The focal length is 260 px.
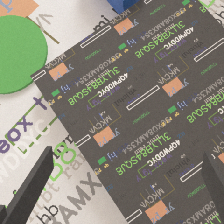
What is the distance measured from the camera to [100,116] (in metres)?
0.22

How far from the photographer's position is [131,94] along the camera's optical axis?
0.23 metres

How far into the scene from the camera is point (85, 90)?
23.1 centimetres

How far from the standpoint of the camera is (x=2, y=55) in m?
0.27

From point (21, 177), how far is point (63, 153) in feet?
0.15

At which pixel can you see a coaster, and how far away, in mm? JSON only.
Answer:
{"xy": [5, 54], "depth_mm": 267}

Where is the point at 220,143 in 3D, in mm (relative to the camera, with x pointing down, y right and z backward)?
(26, 89, -209)

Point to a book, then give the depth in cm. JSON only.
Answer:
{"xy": [178, 111], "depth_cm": 21.8}

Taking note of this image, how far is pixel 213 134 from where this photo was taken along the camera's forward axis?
8.29 inches

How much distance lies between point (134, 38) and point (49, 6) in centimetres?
10.8

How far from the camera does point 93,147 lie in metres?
0.22

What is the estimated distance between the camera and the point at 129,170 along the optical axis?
212mm

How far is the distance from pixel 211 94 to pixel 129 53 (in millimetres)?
82

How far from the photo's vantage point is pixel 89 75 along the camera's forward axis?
0.765 feet

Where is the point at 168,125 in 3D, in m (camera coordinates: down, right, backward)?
(0.012, 0.048, -0.216)

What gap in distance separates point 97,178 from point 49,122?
7.1 cm
